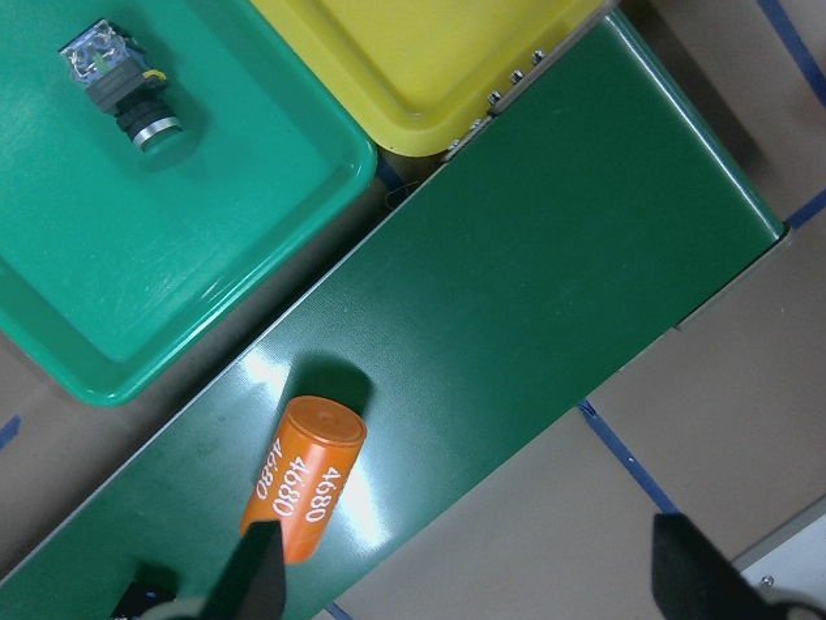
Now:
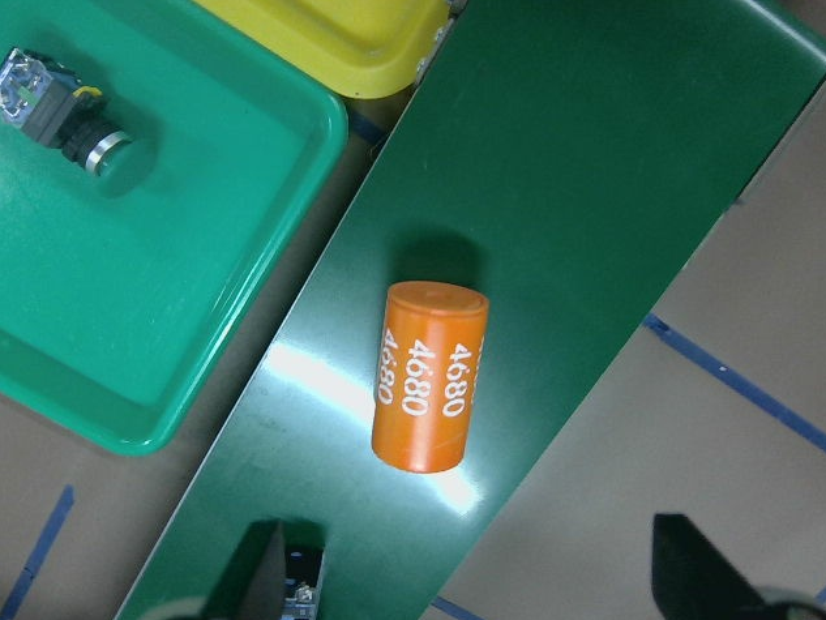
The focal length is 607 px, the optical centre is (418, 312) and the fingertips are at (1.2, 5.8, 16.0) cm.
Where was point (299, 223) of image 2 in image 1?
[308, 242]
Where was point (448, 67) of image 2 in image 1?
[473, 161]
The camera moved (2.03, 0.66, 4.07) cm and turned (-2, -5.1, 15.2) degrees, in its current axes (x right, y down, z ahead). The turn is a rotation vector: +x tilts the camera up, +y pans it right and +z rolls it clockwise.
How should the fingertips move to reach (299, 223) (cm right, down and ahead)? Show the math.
Match in image 1: (308, 242)
Lens distortion: small
With the camera's turn undone = (308, 242) rotated by (2, 5.1, -15.2) degrees = (345, 246)
Shift in x = 345 − 299 = 46 px
Pixels from centre = 345 − 418 = -73 px
Depth = (focal length × move right − pixels from centre × move ahead) / shift = (607 × 2.03 − (-73) × 4.07) / 46 = (1232.21 − (-297.11)) / 46 = 1529.32 / 46 = 33.2 cm
Right of the camera = (x − centre x) × depth / focal length = (299 − 418) × 33.2 / 607 = -6.5 cm
Down from the camera = (y − centre y) × depth / focal length = (223 − 312) × 33.2 / 607 = -4.9 cm
From the fingertips = (right, down, depth) − fingertips = (-6.5, -4.9, 33.2) − (1.2, 5.8, 16.0) = (-7.7, -10.7, 17.2) cm
Between the fingers? no
